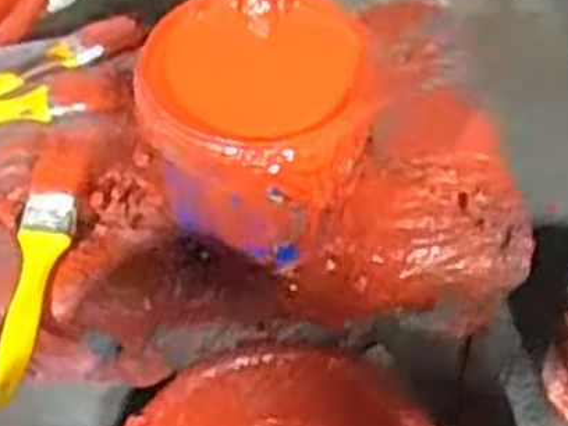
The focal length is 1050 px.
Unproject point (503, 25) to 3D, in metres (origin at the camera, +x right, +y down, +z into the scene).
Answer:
(0.222, -0.190, 1.079)

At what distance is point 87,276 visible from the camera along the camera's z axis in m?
0.686

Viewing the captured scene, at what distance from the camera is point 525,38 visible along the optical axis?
3.516ft

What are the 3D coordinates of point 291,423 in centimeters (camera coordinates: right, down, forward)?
(0.6, 15.6, 77.6)

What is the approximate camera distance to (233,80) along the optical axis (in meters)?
0.645

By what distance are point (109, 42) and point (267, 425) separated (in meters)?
0.315

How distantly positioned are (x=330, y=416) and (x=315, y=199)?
0.237m

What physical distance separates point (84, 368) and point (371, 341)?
0.744ft

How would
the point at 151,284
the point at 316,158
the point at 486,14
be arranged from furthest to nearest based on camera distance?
1. the point at 486,14
2. the point at 151,284
3. the point at 316,158

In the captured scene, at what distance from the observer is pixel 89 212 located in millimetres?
703

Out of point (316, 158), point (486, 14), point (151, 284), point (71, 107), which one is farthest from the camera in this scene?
point (486, 14)

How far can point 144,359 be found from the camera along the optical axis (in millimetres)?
740

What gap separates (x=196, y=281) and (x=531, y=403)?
0.299 metres

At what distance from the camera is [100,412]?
0.811 meters

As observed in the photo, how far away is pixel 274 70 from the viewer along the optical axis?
651 millimetres

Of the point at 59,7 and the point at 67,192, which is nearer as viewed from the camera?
the point at 67,192

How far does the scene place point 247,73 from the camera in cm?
64.8

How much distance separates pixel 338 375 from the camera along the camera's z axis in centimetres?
78.8

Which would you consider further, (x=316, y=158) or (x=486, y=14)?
(x=486, y=14)

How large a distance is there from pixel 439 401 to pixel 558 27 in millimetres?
457

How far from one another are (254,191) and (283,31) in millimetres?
113

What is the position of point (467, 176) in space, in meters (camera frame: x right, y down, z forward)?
(0.124, -0.025, 0.721)

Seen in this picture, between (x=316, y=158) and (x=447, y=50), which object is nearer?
(x=316, y=158)
